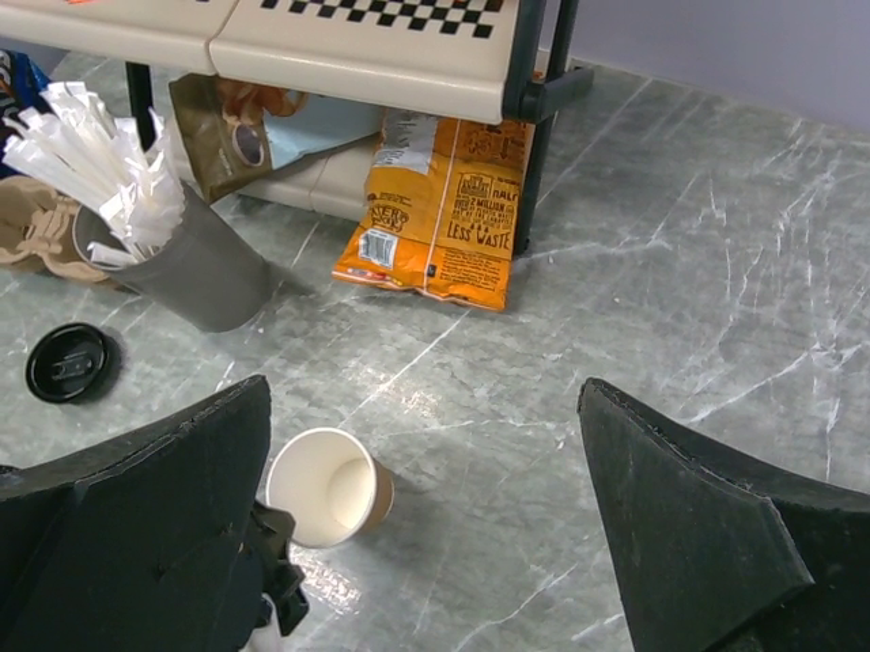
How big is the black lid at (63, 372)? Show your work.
Actual span ≈ 9.1 cm
Edge pixels: (39, 397), (103, 333)
Apparent span = √((103 − 39)² + (397 − 333)²) = 91 px
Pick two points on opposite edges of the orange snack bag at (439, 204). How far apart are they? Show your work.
Actual span ≈ 14.6 cm
Edge pixels: (367, 192), (516, 217)
Apparent span = √((516 − 367)² + (217 − 192)²) = 151 px
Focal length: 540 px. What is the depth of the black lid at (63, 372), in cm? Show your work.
Depth = focal length × actual span ÷ apparent span = 540 × 9.1 ÷ 91 = 54.0 cm
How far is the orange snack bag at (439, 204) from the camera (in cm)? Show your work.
Depth = focal length × actual span ÷ apparent span = 540 × 14.6 ÷ 151 = 52.2 cm
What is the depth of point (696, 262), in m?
0.53
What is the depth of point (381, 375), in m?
0.54
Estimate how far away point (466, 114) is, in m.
0.36
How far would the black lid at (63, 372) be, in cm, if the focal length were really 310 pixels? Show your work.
Depth = focal length × actual span ÷ apparent span = 310 × 9.1 ÷ 91 = 31.0 cm
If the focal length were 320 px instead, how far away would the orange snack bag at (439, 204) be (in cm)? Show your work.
Depth = focal length × actual span ÷ apparent span = 320 × 14.6 ÷ 151 = 30.9 cm
